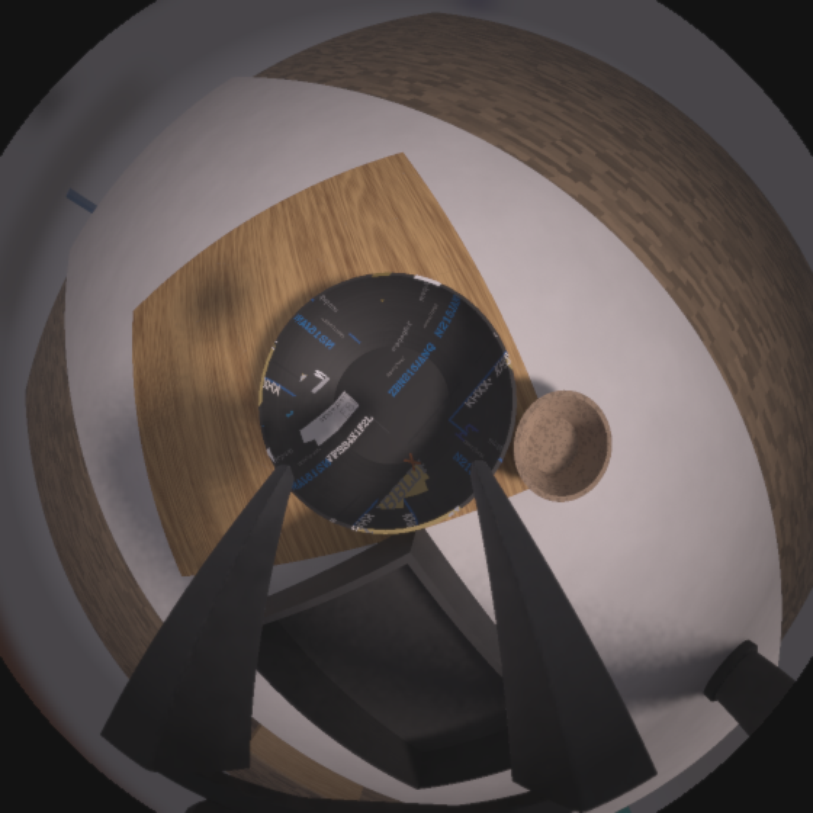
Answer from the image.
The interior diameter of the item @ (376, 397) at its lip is 12cm.
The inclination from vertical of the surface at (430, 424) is 90 degrees.
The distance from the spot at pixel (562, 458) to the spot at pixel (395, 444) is 10cm.
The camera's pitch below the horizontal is 82 degrees.
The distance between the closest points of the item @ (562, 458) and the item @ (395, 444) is 1cm.
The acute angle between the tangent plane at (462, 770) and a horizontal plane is 90 degrees.
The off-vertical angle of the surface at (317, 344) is 40 degrees.
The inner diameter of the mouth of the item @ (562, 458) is 5cm.
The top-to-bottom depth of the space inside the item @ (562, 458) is 2cm.
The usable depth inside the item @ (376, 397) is 3cm.
